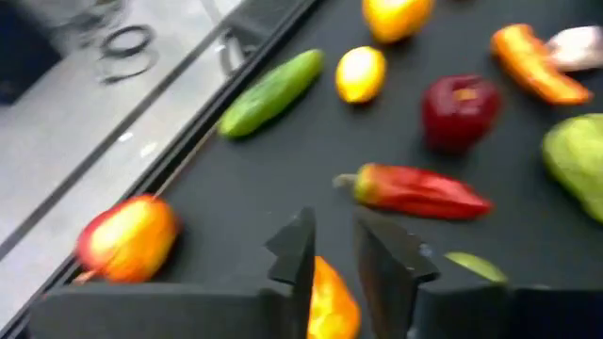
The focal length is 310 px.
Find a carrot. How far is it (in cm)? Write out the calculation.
Pixel: (522, 52)
Opposite edges: (500, 29), (570, 104)
Apparent span = sqrt((570 - 500)^2 + (104 - 29)^2) = 103 px
Physical span: about 12.3 cm
Distance = focal length * physical span / apparent span = 310 * 12.3 / 103 = 37.0 cm
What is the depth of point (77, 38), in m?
1.99
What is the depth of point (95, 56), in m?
1.88
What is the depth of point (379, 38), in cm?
41.6
